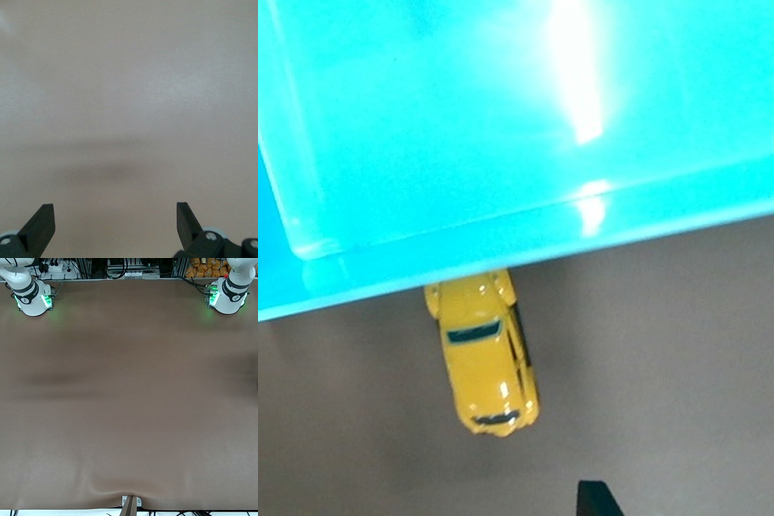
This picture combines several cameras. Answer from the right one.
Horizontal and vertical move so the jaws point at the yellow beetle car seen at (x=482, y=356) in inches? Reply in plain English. Move 1 inch right and 1 inch up to align with the yellow beetle car seen at (x=482, y=356).
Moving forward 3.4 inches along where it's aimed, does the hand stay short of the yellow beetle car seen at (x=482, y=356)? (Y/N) Y
